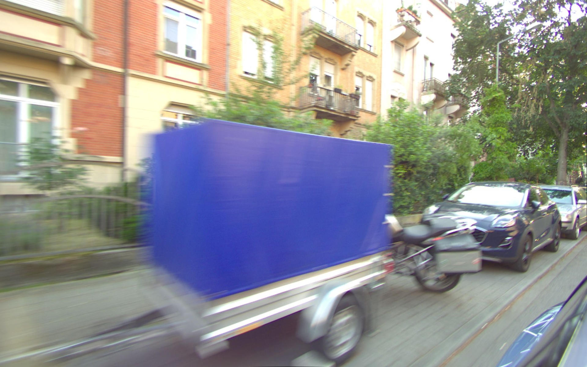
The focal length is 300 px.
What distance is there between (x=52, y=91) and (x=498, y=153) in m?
18.1

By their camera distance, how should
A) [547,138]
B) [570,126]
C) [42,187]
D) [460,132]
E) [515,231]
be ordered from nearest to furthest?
[42,187]
[515,231]
[460,132]
[570,126]
[547,138]

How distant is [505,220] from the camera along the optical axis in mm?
5224

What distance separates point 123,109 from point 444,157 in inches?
452

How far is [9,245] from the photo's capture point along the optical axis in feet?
14.3

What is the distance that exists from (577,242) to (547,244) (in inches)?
82.6

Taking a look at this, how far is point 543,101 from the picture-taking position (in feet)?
51.8

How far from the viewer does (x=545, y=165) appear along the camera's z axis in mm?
21299

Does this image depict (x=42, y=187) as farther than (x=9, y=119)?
No

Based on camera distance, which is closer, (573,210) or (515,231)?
(515,231)

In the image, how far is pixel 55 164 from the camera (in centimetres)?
398

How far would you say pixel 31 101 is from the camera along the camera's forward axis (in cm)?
854

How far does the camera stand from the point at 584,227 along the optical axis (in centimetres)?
867

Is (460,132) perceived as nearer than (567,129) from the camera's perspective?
Yes

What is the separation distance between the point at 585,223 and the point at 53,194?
13.1m

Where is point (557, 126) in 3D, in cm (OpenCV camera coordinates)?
(1477, -284, 1676)

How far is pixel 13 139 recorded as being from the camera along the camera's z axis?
27.8 ft

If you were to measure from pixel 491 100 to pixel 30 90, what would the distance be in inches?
752

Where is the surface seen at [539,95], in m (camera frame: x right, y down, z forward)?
(13.10, -4.25, 15.90)

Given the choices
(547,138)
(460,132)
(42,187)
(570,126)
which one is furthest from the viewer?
(547,138)

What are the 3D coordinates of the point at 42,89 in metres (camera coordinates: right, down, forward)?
(-7.32, -2.57, 9.01)

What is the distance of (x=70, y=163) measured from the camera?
4.07 metres

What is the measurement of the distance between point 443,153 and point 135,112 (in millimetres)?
10844
